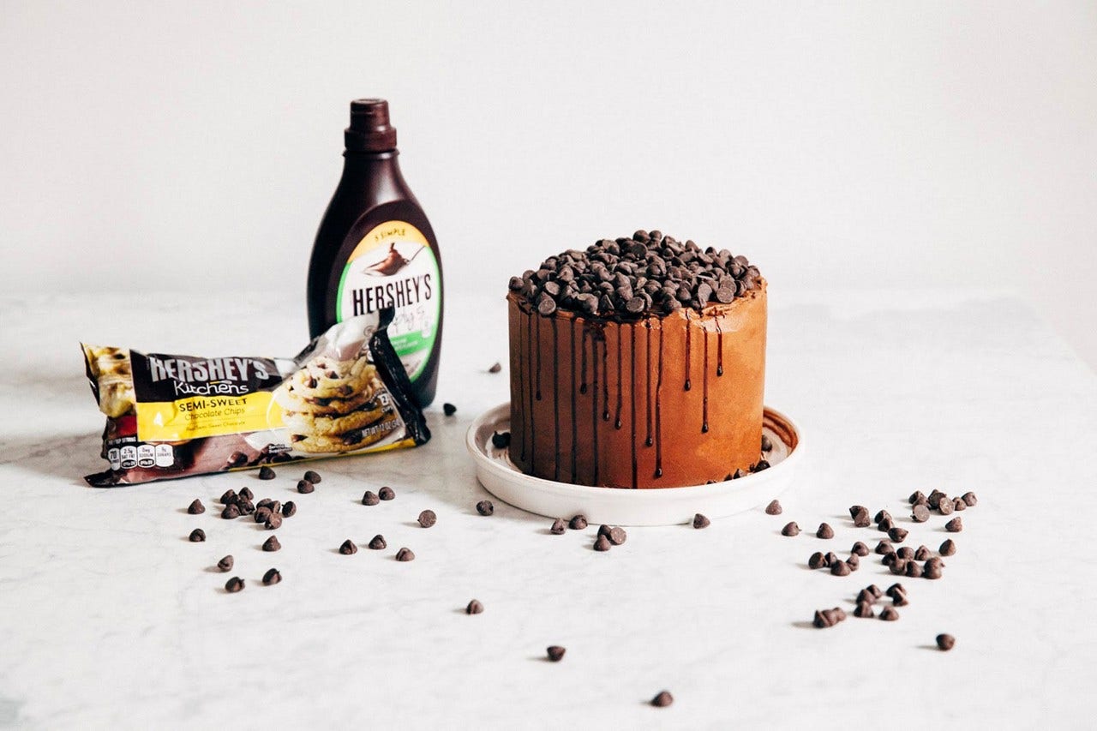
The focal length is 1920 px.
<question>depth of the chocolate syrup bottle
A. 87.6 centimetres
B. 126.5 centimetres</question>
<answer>B</answer>
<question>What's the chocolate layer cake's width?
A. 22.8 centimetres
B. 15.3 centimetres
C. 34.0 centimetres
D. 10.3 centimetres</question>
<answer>B</answer>
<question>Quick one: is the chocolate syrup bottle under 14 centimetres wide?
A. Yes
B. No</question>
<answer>A</answer>
